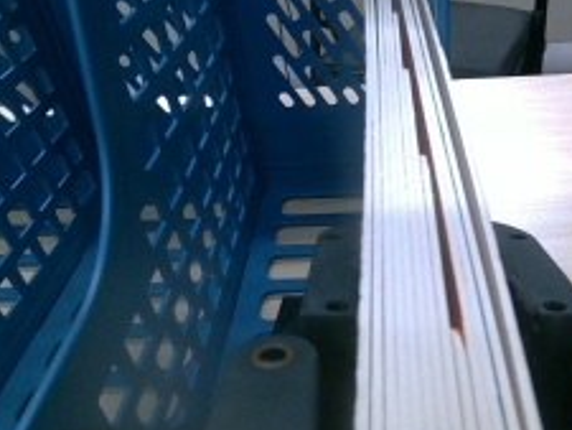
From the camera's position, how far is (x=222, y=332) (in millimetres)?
228

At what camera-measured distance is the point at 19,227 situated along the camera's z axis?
10.55 inches

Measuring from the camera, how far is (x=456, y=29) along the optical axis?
105.3 cm

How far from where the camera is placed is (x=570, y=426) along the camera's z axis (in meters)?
0.07

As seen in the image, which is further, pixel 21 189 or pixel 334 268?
pixel 21 189

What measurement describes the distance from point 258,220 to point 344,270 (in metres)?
0.20

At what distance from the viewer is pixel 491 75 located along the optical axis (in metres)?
0.89

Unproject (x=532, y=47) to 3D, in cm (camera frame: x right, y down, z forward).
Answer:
(44.2, -30.3, 94.6)

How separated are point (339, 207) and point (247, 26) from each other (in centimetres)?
9.9

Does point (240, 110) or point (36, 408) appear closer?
point (36, 408)

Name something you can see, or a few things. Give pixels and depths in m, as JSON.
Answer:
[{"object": "blue three-slot file holder", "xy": [26, 184], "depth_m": 0.252}]

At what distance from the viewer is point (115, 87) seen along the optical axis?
5.94 inches

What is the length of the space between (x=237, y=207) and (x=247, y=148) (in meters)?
0.03

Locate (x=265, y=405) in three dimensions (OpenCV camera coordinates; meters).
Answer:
(-0.002, 0.021, 0.061)

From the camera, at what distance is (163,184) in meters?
0.18

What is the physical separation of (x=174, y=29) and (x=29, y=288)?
0.433 ft

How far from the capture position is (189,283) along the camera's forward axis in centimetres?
19.6

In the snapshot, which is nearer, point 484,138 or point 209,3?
point 209,3
